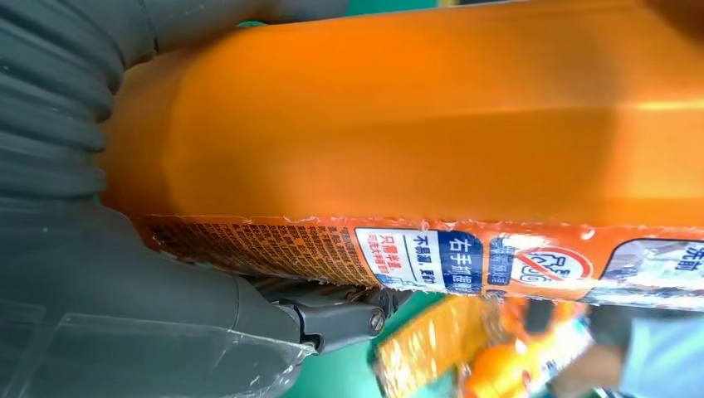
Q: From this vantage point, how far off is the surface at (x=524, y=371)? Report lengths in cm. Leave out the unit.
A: 49.0
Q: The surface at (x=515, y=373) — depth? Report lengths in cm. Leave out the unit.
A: 48.8
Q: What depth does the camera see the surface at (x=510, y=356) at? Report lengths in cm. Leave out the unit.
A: 49.7
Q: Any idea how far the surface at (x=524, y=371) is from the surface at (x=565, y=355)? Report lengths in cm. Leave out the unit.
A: 7.1
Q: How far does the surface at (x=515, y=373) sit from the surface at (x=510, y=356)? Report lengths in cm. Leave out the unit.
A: 2.1
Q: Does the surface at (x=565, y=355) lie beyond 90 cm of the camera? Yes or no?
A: No
